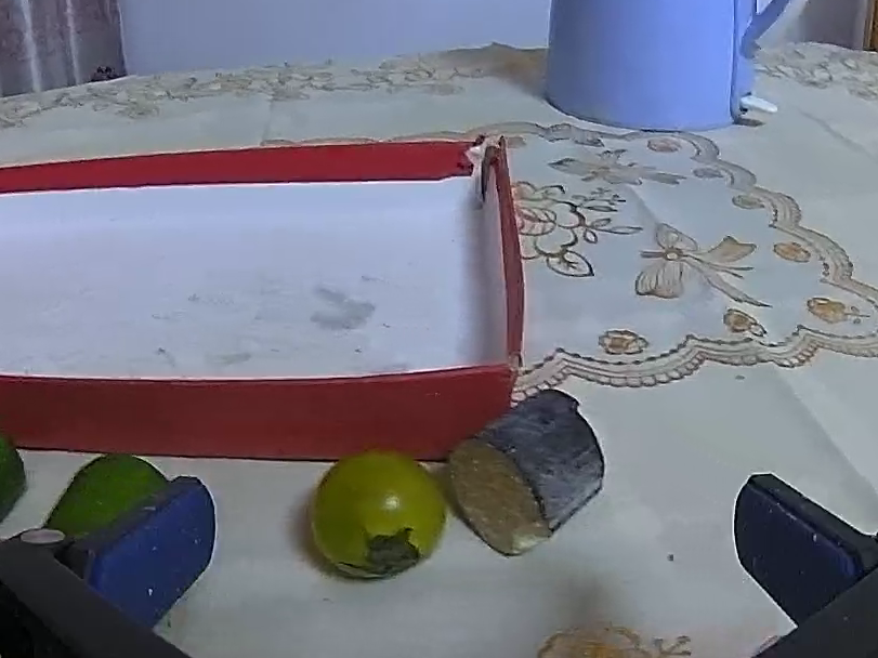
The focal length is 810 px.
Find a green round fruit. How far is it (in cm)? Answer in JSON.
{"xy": [378, 513], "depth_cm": 19.1}
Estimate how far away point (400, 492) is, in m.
0.20
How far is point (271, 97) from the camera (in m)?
0.60
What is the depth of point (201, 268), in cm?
35.0
